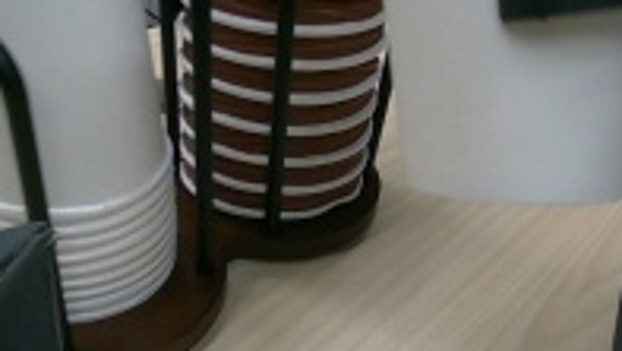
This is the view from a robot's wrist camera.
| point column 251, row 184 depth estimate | 0.285 metres |
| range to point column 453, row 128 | 0.155 metres |
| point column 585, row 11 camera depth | 0.131 metres |
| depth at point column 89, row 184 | 0.213 metres |
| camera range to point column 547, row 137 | 0.147 metres |
